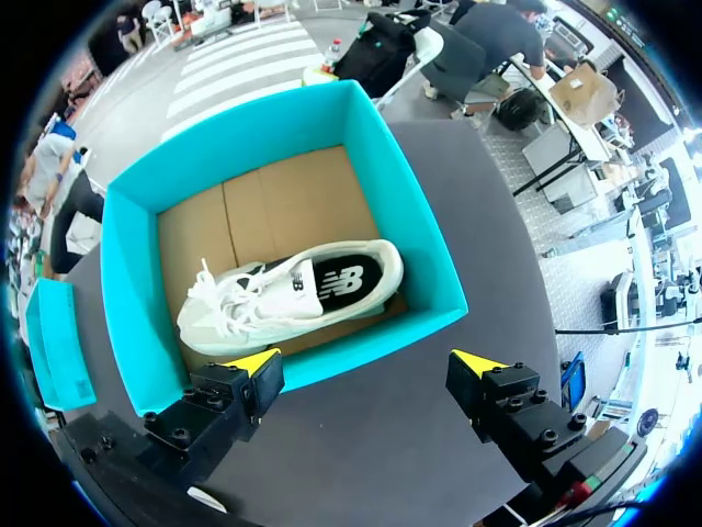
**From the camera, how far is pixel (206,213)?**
~11.4 inches.

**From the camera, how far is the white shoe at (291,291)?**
~8.0 inches.

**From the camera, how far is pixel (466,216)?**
~14.7 inches.

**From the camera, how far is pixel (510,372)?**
~2.6 inches.

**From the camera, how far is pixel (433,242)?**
~8.0 inches.

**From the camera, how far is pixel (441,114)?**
~55.6 inches.

